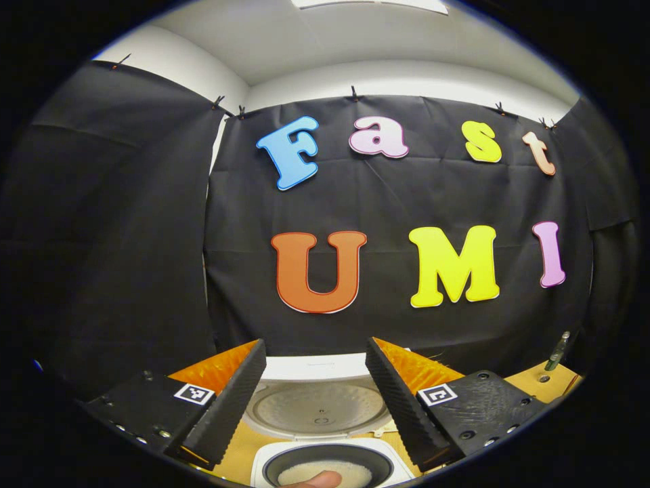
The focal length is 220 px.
**Question:** The point at (198, 247) — depth?
(A) 41.0 inches (B) 25.9 inches
**Answer:** B

**Question:** The point at (338, 115) — depth?
(A) 28.9 inches (B) 169.7 inches (C) 52.1 inches (D) 94.0 inches
**Answer:** A

**Question:** The point at (468, 234) — depth?
(A) 36.1 inches (B) 24.3 inches
**Answer:** B

**Question:** The point at (480, 340) — depth?
(A) 14.9 inches (B) 42.4 inches (C) 21.1 inches (D) 29.9 inches
**Answer:** C

